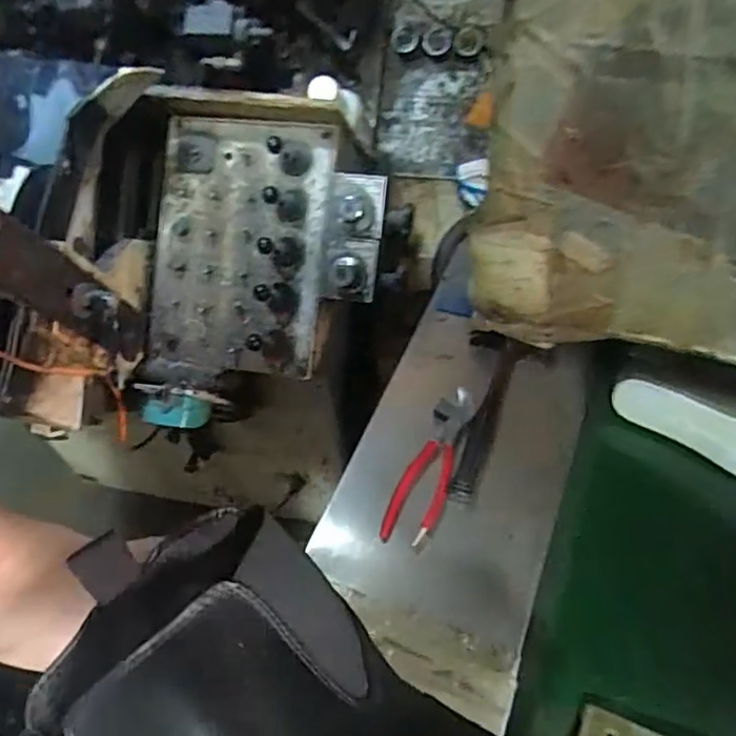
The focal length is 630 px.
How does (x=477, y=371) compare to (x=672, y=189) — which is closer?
(x=672, y=189)

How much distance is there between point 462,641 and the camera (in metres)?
0.573

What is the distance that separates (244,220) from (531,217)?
2.140 ft

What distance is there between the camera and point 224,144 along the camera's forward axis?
2.850ft

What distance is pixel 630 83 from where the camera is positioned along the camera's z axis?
0.220 m

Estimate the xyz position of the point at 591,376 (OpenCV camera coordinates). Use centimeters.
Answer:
(27.0, 1.1, 76.0)

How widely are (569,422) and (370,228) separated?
0.357 metres

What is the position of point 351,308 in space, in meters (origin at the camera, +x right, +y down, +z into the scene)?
(-0.030, -0.109, 1.153)

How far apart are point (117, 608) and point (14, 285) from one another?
1.581ft

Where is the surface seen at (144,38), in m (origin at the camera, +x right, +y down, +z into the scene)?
(-0.328, -0.484, 0.923)

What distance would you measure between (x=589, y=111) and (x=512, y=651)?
482 millimetres

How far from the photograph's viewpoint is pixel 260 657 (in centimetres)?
23.5

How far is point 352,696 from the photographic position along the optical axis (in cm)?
25.5

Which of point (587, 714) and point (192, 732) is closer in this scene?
point (192, 732)

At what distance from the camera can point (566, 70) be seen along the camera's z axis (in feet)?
0.744

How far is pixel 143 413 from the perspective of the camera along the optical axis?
2.640 ft

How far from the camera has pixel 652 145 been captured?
0.765 feet

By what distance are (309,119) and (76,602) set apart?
0.699 m

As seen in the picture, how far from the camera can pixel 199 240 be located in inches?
34.72

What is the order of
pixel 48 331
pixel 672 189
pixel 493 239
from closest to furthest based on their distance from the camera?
pixel 672 189 → pixel 493 239 → pixel 48 331

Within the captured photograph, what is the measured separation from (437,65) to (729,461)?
0.763 meters

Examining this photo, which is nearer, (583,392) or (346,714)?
(346,714)

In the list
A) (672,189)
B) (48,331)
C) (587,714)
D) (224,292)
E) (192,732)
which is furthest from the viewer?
(224,292)
